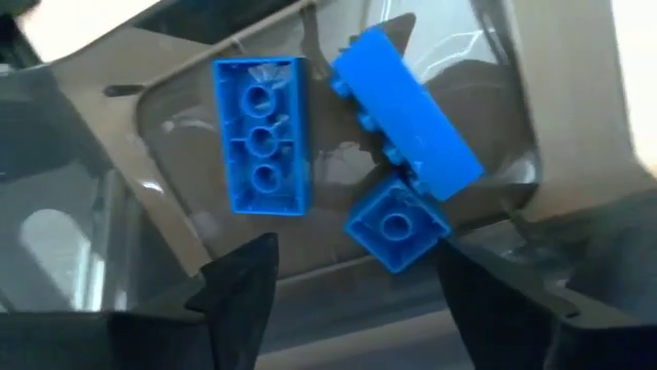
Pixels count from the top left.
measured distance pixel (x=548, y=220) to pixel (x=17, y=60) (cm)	27.1
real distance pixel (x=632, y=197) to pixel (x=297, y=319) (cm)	16.9
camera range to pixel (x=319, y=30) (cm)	14.2
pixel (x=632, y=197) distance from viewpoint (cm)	14.8
